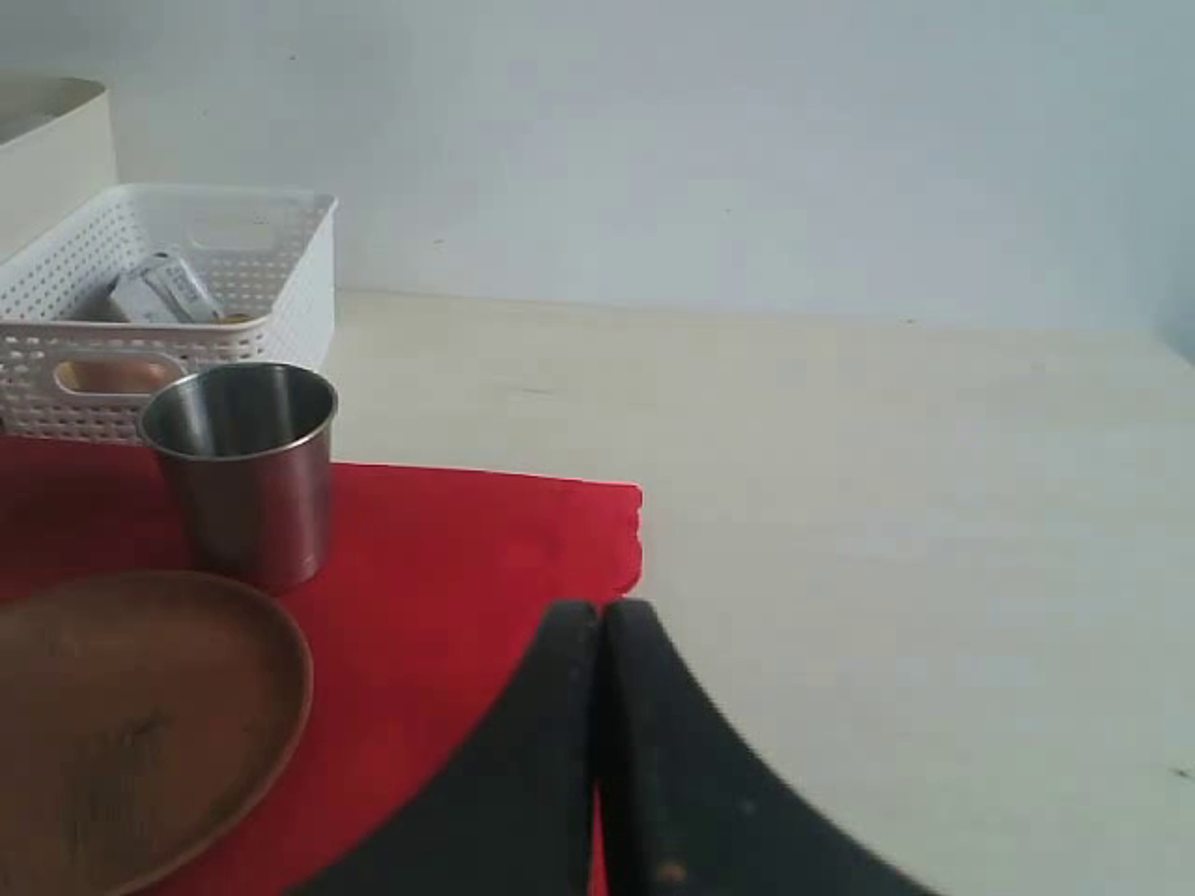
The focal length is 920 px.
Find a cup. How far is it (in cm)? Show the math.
Location: (238, 434)
Edges: (227, 574), (241, 364)
Apparent span = sqrt((241 - 227)^2 + (574 - 364)^2) = 210 px
Actual span ≈ 9.2 cm
Depth = focal length * actual span / apparent span = 920 * 9.2 / 210 = 40.3 cm
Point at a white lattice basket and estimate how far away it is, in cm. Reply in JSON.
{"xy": [258, 243], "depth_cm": 62.3}
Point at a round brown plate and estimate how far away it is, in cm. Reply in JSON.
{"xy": [155, 689], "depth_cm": 34.3}
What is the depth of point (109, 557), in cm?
40.7
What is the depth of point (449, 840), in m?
0.067
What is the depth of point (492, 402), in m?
0.563
